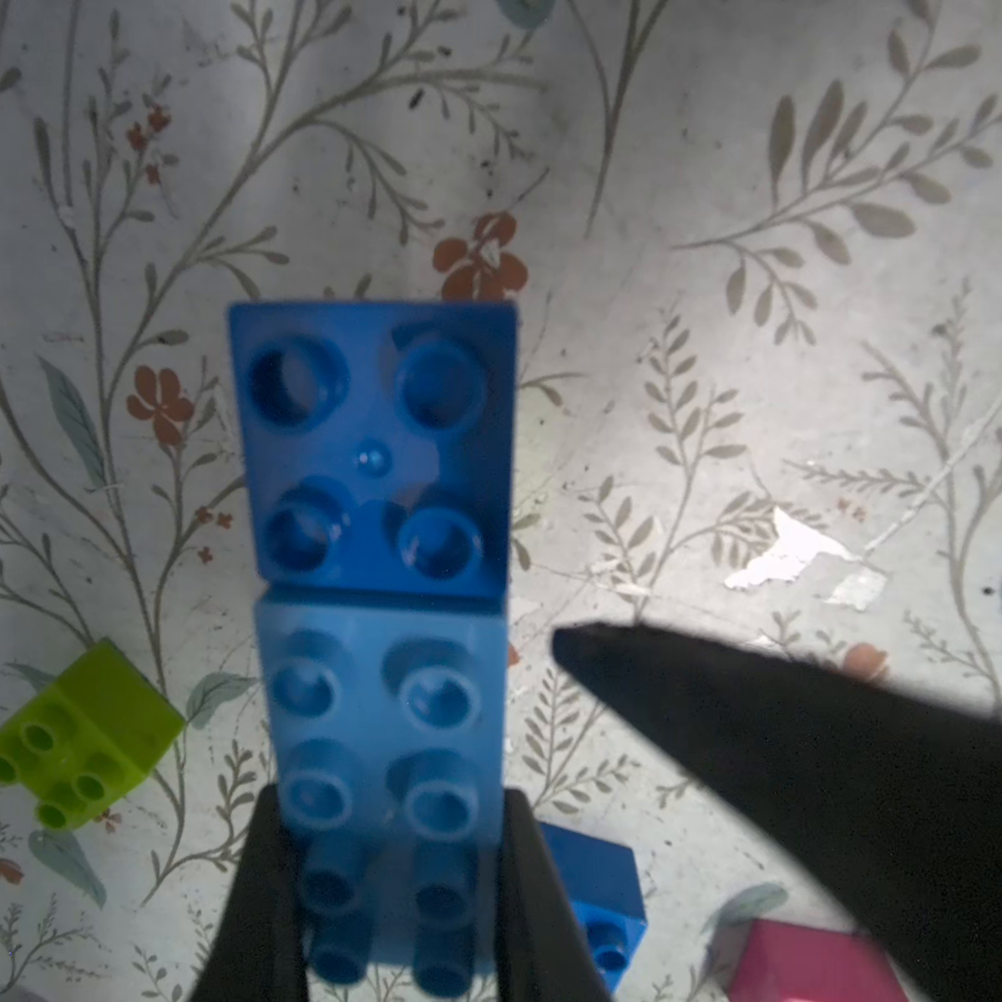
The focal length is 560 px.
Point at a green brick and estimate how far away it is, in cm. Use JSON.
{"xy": [85, 737], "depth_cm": 13.6}
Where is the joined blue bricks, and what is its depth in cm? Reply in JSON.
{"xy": [383, 537], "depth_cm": 6.6}
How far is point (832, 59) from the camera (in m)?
0.093
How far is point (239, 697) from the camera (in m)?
0.151
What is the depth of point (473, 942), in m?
0.064
